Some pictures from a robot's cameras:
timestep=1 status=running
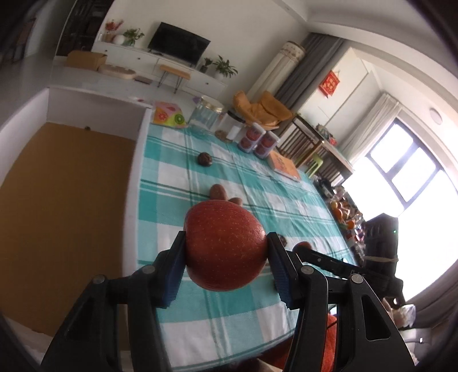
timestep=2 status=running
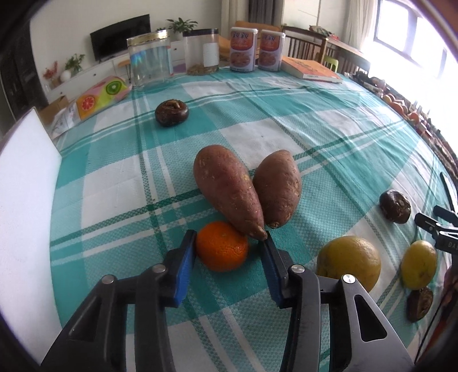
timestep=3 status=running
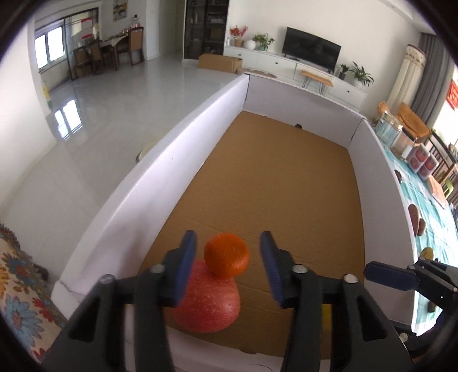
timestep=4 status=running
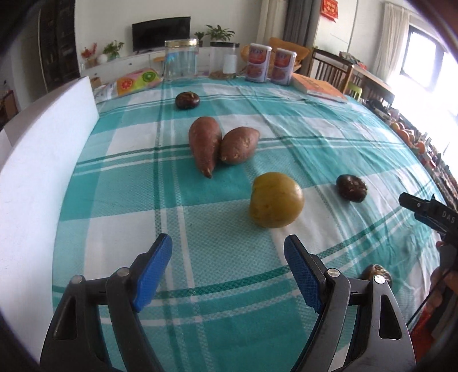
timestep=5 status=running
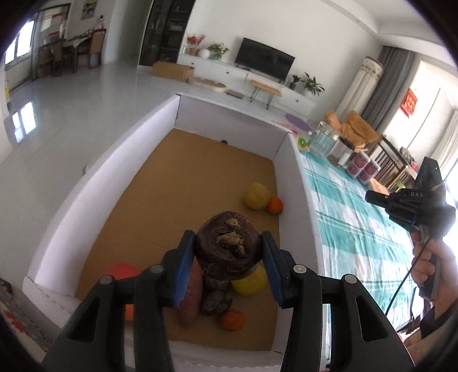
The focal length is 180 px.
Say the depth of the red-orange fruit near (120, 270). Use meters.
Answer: That's 0.15 m.
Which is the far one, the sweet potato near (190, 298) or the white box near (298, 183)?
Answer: The white box is the farther one.
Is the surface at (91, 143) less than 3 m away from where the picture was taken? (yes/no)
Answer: yes
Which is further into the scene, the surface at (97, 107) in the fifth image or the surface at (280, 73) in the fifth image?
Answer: the surface at (280, 73) in the fifth image
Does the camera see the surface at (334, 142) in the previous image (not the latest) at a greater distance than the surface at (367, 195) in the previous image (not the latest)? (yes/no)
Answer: yes
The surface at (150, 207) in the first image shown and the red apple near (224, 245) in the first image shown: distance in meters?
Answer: It comes to 0.26 m.
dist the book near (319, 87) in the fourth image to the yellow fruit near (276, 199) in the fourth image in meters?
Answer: My estimate is 0.55 m.
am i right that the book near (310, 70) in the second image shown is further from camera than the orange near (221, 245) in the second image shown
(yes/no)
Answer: yes
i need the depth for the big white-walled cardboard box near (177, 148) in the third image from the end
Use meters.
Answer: Depth: 0.18 m.
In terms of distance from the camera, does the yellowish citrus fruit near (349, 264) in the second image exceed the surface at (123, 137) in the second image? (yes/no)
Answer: no
